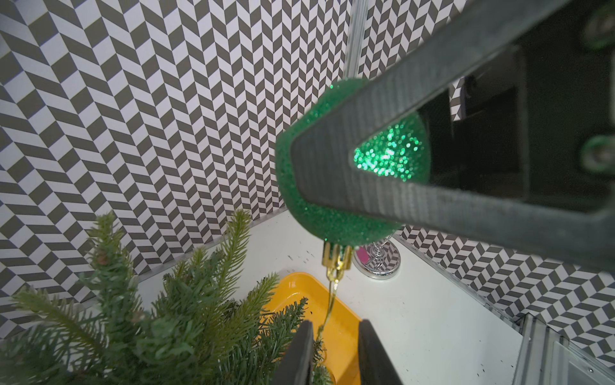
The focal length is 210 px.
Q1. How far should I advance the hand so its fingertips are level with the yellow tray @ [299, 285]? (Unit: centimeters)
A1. 31.2 centimetres.

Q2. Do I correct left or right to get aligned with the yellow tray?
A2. Left.

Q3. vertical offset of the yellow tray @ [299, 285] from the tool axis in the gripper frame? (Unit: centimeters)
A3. Down by 31.0 centimetres.

